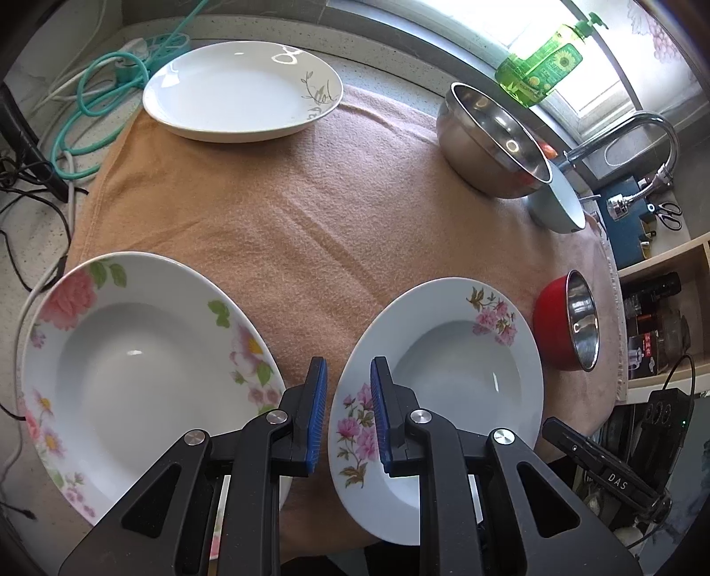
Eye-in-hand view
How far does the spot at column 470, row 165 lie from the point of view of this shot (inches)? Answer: 8.7 inches
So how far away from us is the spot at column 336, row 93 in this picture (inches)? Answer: 7.7 inches
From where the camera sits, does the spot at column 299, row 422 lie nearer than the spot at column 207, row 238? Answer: yes
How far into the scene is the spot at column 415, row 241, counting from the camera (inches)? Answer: 8.2 inches
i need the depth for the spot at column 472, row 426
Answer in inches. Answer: 7.2 inches
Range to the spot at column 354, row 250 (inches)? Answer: 7.4 inches
